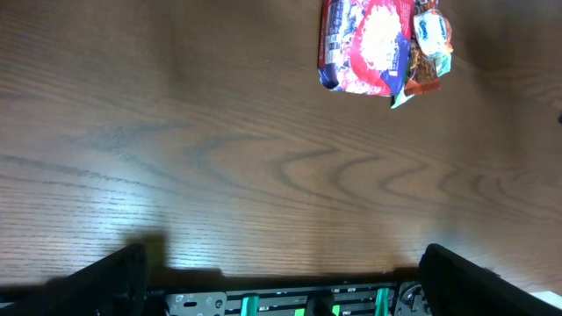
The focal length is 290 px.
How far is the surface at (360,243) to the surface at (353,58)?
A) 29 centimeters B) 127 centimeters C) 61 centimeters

A) 29 centimeters

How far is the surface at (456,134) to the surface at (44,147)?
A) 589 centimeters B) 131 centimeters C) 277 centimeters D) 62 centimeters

D) 62 centimeters

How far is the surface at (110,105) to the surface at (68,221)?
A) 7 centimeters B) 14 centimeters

B) 14 centimeters

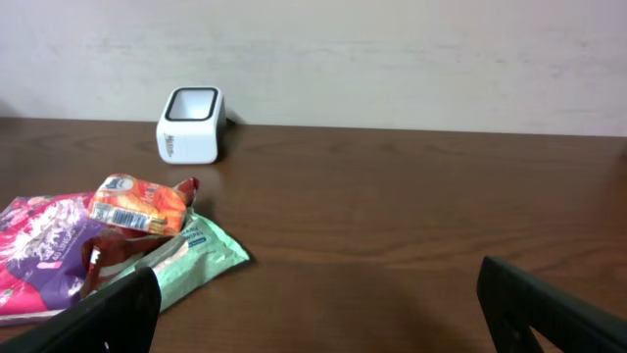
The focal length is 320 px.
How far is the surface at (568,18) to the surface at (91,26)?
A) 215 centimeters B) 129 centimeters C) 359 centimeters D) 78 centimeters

D) 78 centimeters

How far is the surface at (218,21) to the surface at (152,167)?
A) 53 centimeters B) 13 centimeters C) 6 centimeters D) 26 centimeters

D) 26 centimeters

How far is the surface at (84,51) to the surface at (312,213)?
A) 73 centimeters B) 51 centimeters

B) 51 centimeters

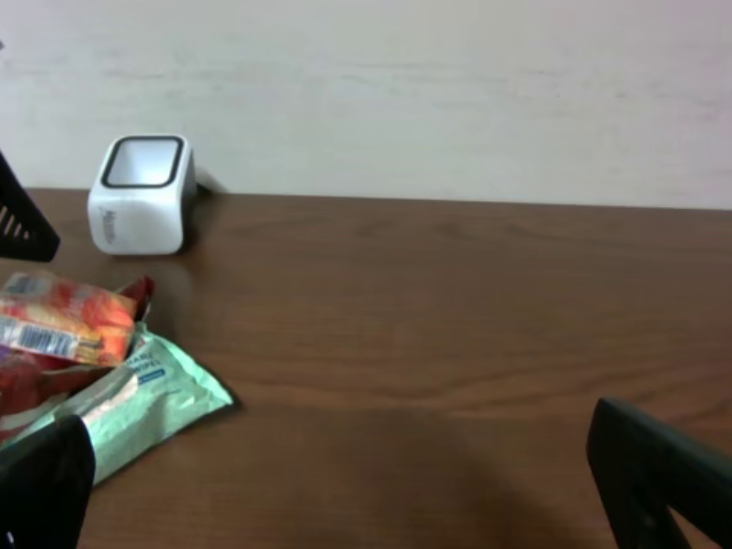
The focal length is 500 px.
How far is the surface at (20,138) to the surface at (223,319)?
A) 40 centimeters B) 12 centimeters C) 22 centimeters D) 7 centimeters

A) 40 centimeters

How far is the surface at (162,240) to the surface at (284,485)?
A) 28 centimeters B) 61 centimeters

A) 28 centimeters

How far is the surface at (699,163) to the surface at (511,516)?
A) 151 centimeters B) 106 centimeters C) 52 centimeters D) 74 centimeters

C) 52 centimeters

